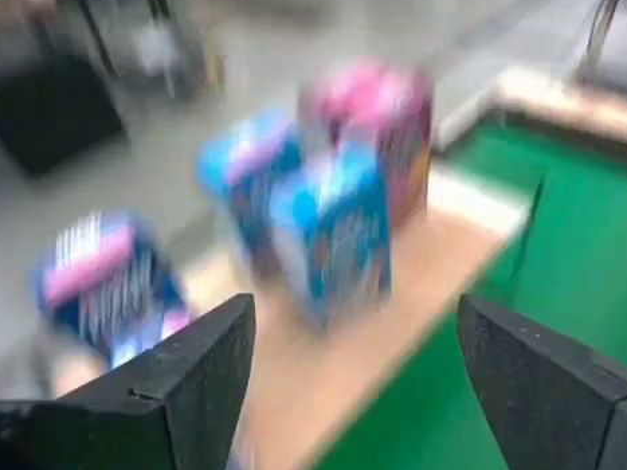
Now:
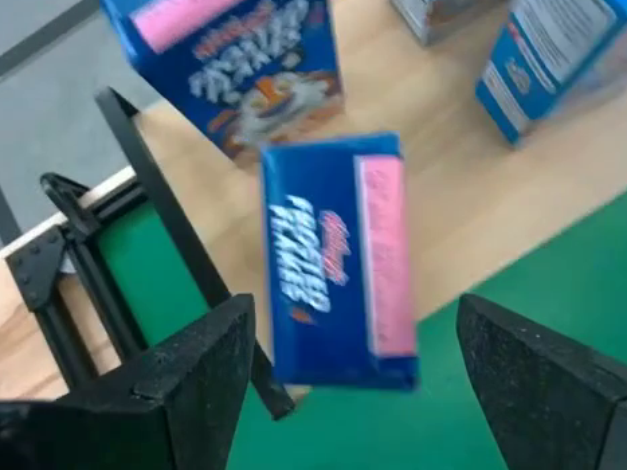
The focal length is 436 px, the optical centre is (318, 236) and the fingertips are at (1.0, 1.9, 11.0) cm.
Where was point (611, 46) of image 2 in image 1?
[314, 252]
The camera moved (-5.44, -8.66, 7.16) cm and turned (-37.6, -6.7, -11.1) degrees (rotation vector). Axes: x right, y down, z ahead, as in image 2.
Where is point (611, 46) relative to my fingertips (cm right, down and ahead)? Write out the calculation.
In image 1: (314, 252)
Lens distortion: small
Without the rotation = (314, 252) rotated by (37.6, 6.7, 11.1) degrees = (401, -70)
Shift in x = 401 - 611 = -210 px
Pixels from centre = 401 - 318 = 83 px
Depth = (focal length · move right - pixels from centre · move ahead) / shift = (436 · (-5.44) - 83 · 7.16) / (-210) = (-2371.84 - 594.28) / (-210) = -2966.12 / (-210) = 14.1 cm
Right of the camera = (x - centre x) · depth / focal length = (611 - 318) · 14.1 / 436 = 9.5 cm
Down from the camera = (y - centre y) · depth / focal length = (46 - 236) · 14.1 / 436 = -6.1 cm
Offset = (right, down, depth) - fingertips = (9.5, -6.1, 14.1) - (1.0, 1.9, 11.0) = (8.5, -8.0, 3.1) cm
Between the fingers? no
